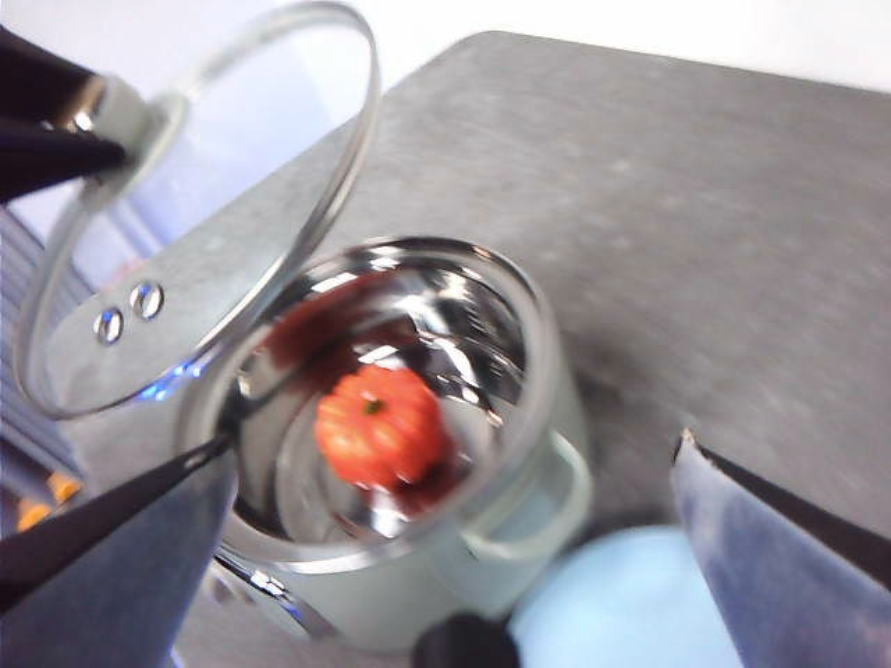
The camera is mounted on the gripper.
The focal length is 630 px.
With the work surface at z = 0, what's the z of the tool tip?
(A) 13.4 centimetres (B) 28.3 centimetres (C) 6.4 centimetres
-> B
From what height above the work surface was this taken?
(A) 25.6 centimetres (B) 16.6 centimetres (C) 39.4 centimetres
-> C
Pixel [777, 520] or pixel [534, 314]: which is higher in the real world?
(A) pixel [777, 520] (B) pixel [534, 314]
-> A
